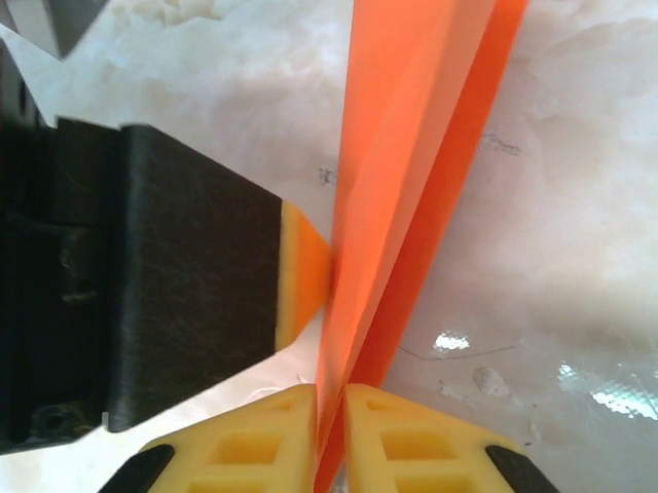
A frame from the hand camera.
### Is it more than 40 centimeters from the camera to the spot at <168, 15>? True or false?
false

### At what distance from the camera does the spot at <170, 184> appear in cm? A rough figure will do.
about 7 centimeters

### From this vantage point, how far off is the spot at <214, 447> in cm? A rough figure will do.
about 7 centimeters

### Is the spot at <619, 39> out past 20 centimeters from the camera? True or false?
false

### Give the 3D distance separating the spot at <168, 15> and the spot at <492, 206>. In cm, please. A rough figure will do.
about 18 centimeters

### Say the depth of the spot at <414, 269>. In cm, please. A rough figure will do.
about 12 centimeters

